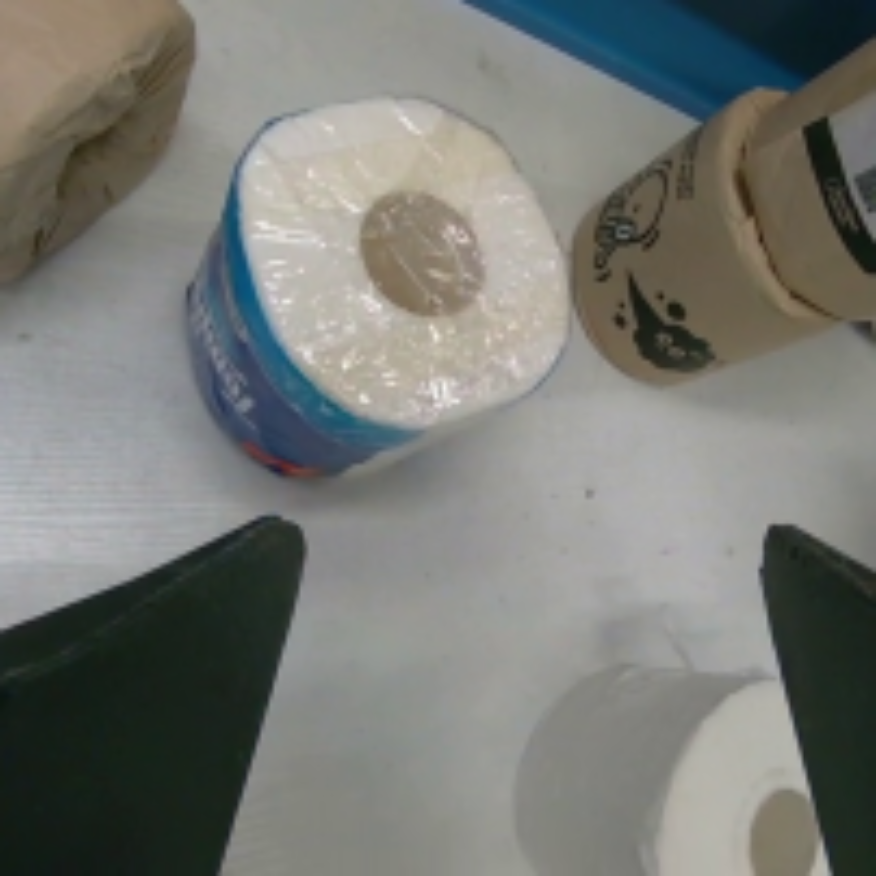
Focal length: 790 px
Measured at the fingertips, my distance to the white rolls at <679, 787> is 158 mm.
